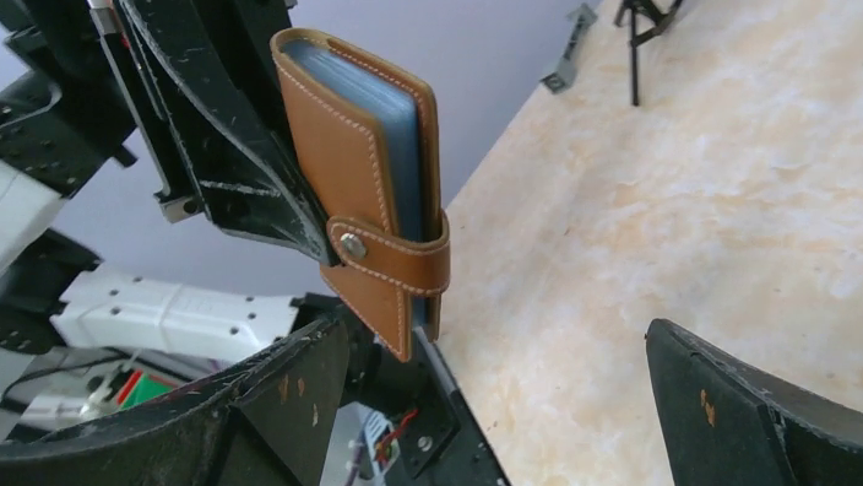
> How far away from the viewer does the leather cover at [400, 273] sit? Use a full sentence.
From where the picture was taken, the leather cover is about 172 millimetres away.
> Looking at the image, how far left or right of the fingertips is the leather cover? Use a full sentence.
Laterally, the leather cover lies away from the gripper tips by 30 millimetres to the left.
